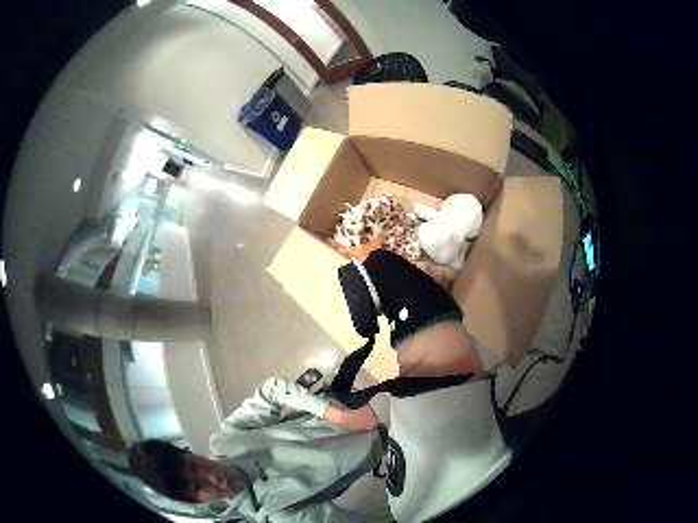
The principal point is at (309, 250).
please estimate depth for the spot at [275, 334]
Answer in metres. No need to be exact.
1.53 metres.
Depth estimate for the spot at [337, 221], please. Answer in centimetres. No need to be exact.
I'd say 40 centimetres.
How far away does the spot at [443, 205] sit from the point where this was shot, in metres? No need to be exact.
0.24 metres from the camera.
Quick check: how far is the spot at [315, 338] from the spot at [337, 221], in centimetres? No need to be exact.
About 123 centimetres, straight-line.
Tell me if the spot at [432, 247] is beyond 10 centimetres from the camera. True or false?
True.
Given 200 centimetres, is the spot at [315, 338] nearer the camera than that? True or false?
True.
